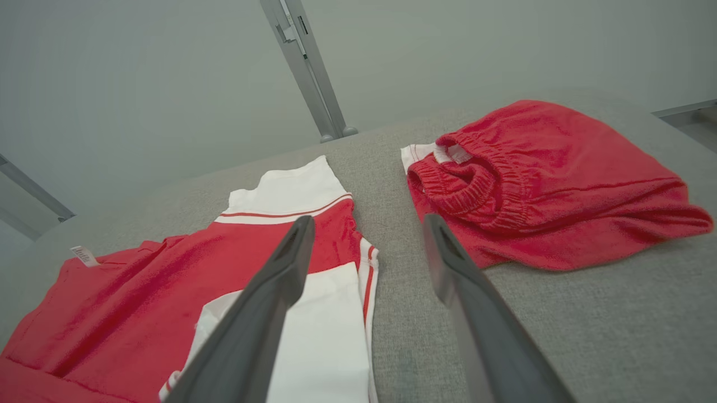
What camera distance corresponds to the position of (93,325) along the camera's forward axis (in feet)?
0.720

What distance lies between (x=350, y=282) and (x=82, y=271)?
12.80 inches

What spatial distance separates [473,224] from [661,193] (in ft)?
0.359

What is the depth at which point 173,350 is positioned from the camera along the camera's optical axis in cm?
19.8

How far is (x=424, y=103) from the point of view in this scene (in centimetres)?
61.8

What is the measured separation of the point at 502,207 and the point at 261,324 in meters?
0.155

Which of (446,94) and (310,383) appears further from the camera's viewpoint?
(446,94)

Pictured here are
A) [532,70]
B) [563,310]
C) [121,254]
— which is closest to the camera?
[563,310]

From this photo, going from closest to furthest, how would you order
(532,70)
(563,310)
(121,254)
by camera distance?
(563,310) < (121,254) < (532,70)

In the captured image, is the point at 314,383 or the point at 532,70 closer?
the point at 314,383

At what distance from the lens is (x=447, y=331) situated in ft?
0.538

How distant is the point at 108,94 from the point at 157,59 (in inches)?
5.96

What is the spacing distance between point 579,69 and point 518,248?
1.965ft

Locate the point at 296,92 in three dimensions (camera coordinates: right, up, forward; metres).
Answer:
(-0.136, 0.232, 0.599)

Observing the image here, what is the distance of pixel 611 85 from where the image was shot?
57.6cm

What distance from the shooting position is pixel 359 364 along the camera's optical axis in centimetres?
16.4

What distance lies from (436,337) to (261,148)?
63.6cm

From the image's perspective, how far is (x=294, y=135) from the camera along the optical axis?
669 millimetres

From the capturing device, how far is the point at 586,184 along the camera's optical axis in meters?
0.164

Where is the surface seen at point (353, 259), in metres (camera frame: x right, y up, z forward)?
(-0.004, -0.046, 0.213)

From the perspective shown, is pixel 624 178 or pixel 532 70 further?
pixel 532 70

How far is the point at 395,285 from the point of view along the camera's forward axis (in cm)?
19.3

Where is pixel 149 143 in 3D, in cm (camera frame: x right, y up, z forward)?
(-50.9, 13.7, 66.0)
